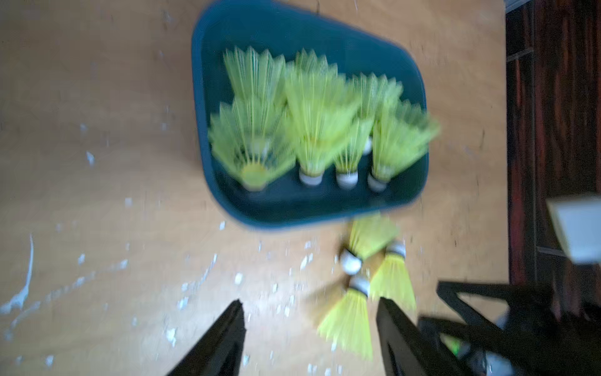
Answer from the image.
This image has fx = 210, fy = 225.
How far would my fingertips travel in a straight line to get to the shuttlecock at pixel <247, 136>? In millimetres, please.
Approx. 129 mm
